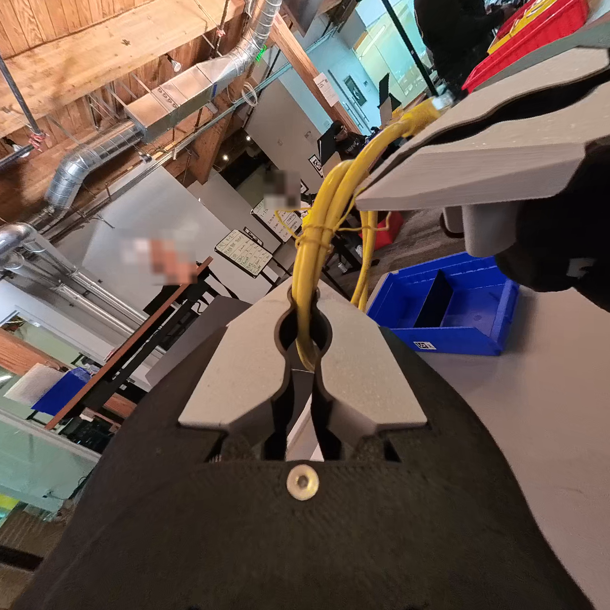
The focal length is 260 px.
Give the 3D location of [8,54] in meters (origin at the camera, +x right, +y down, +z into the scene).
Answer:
(-2.475, -2.088, 2.136)

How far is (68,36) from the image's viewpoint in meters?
2.368

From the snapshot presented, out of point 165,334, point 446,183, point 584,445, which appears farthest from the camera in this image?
point 165,334

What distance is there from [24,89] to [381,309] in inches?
138.13

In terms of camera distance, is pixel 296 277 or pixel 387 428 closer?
pixel 387 428

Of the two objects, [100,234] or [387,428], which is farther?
[100,234]

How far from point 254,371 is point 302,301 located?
0.040 m

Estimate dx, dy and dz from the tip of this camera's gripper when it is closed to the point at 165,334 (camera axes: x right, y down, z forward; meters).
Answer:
(-0.858, 0.194, 1.420)

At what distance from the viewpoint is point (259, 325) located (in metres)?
0.096

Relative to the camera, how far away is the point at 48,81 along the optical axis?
2.261 m

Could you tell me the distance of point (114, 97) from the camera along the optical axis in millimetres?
2848

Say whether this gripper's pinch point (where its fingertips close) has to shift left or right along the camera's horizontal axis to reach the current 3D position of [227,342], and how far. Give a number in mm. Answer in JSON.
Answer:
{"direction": "left", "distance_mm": 27}

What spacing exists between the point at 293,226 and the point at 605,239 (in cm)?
192.7

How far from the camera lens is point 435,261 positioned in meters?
0.623

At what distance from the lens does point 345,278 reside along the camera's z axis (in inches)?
119.47

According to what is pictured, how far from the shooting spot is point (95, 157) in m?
2.625

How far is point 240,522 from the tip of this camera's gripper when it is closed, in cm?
12.0

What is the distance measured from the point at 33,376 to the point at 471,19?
3.141 meters

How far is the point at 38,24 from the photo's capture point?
2.150 meters

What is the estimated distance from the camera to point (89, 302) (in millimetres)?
3577

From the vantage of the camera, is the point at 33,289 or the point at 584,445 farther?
the point at 33,289

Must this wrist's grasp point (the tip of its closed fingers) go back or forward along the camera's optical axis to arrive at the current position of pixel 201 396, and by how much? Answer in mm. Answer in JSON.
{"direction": "back", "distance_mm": 82}

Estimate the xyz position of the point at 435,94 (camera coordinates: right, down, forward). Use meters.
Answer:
(1.522, -2.447, 2.979)

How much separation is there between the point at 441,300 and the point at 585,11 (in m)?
1.401

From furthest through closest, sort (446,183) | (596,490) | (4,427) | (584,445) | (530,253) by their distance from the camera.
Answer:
(4,427)
(584,445)
(596,490)
(530,253)
(446,183)

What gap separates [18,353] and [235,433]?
114.97 inches

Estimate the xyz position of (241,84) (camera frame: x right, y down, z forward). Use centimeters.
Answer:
(-114.1, -397.4, 460.9)
